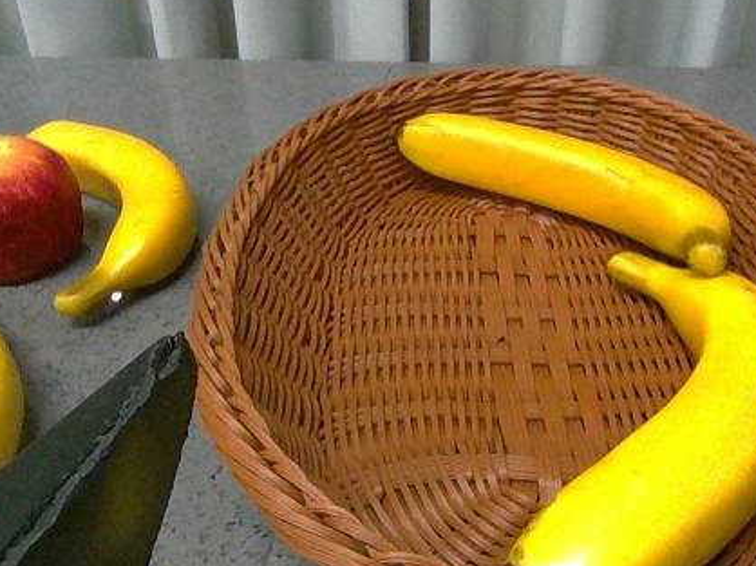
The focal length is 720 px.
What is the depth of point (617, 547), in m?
0.188
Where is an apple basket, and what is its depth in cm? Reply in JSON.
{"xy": [424, 353], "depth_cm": 30.3}
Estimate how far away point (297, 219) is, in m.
0.342
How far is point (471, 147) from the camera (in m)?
0.389
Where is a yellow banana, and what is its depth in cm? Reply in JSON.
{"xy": [592, 181], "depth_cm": 36.2}
